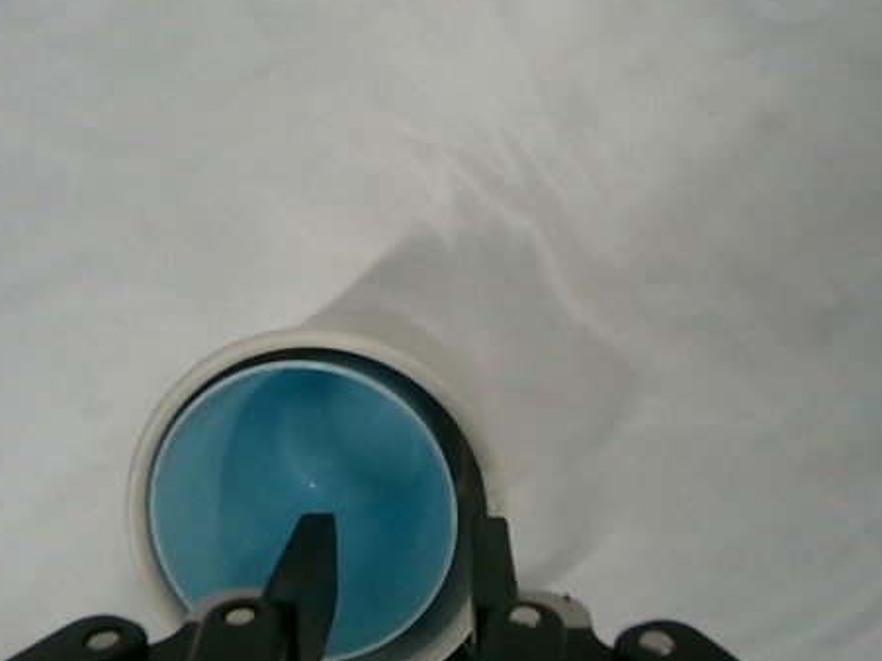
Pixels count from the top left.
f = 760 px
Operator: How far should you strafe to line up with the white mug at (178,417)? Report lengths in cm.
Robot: left by 5.3 centimeters
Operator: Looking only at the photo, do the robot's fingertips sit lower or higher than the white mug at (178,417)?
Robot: lower
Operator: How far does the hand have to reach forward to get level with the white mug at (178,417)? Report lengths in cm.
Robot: about 1.8 centimeters
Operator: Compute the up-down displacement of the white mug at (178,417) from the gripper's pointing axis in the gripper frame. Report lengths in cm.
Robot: up by 3.5 centimeters
